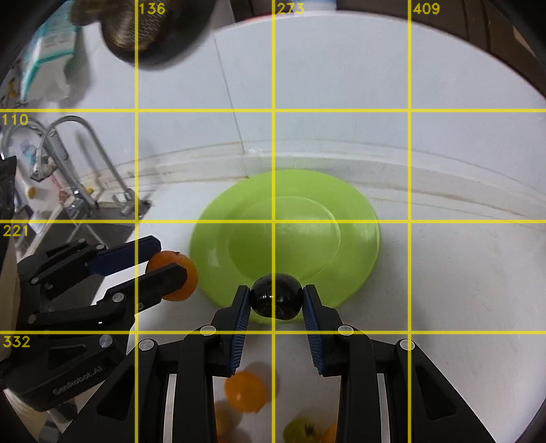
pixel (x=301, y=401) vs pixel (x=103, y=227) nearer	pixel (x=301, y=401)
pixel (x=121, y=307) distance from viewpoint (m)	0.08
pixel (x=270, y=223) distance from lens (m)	0.25
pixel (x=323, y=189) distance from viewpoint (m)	0.27
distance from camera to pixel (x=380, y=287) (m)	0.18
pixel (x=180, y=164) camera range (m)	0.35
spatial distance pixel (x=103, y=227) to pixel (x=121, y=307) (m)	0.44
